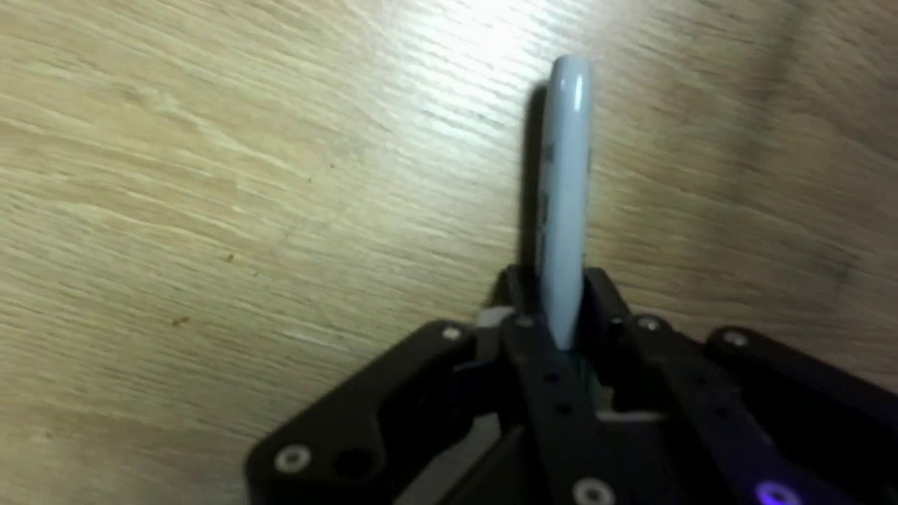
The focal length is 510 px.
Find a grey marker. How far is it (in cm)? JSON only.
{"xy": [567, 161], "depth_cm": 15.3}
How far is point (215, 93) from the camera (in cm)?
16.1
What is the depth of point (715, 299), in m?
0.184
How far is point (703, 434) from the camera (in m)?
0.083
